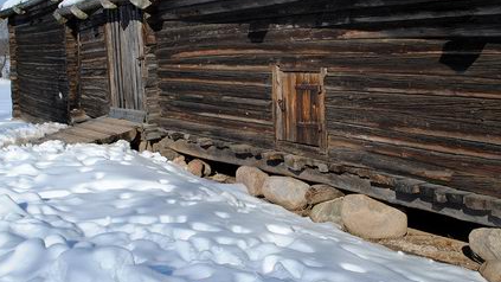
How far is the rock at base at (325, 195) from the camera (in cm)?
566.4
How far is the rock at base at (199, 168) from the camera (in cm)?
753.1
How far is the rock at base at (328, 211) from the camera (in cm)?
544.1
